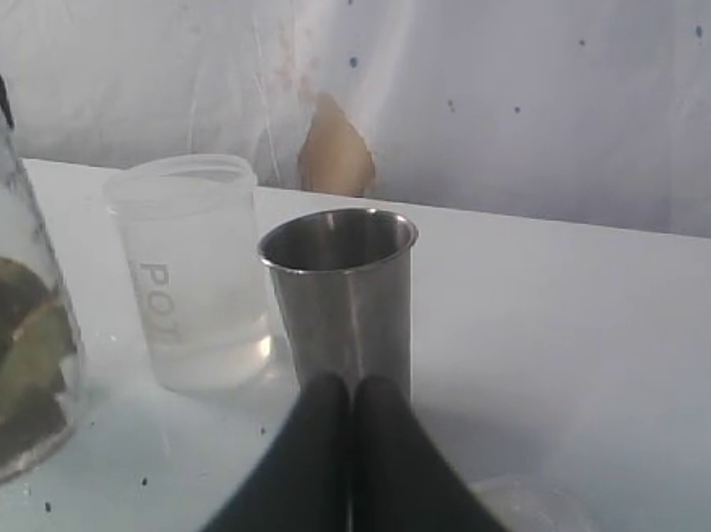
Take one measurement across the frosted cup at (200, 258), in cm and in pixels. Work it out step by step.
Physical size ≈ 16.7 cm
Opposite edges: (172, 158), (235, 384)
Size in the image = √((235 − 172)² + (384 − 158)²) = 235 px
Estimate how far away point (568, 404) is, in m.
0.48
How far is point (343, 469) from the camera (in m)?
0.09
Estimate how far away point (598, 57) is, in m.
0.77
